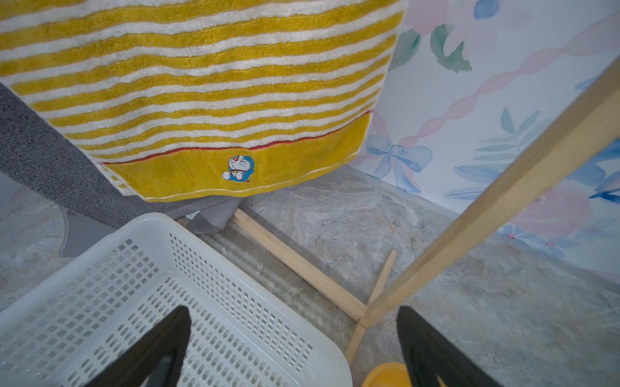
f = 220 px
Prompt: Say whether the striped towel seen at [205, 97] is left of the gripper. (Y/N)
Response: Y

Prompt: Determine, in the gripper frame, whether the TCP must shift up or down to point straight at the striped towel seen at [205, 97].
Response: For pointing at the striped towel seen at [205, 97], the required vertical shift in the gripper's own frame is up.

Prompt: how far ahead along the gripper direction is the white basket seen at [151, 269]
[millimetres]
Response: Only counting the approach direction, the white basket seen at [151, 269] is forward of the fingertip plane by 196 millimetres.

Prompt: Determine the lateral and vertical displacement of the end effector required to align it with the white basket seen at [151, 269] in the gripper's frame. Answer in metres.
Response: The in-plane displacement from the gripper axis to the white basket seen at [151, 269] amounts to 0.234 metres left and 0.169 metres down.

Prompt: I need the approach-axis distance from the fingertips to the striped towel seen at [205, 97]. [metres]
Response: The gripper's remaining advance to be level with the striped towel seen at [205, 97] is 0.171 metres.

